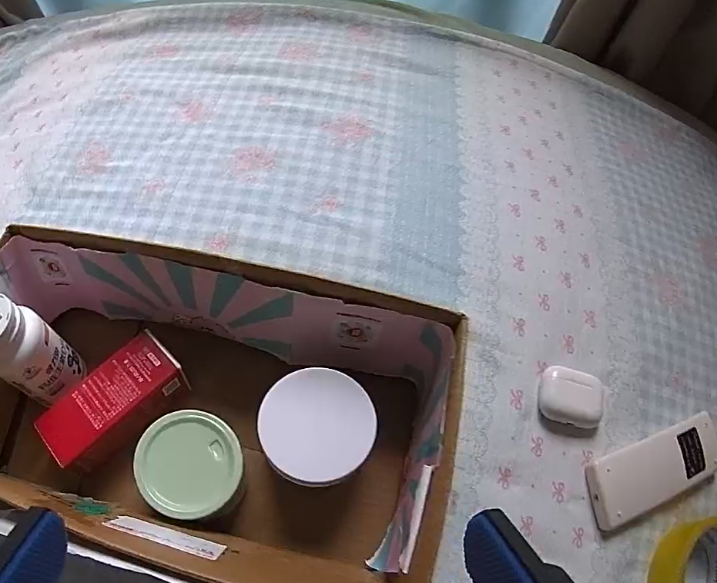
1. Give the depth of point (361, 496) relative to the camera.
29.0 centimeters.
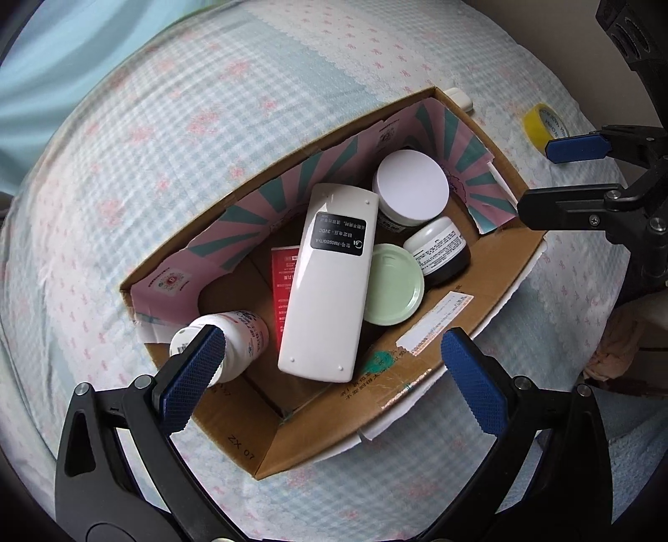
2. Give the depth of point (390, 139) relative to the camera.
22.4 centimeters.
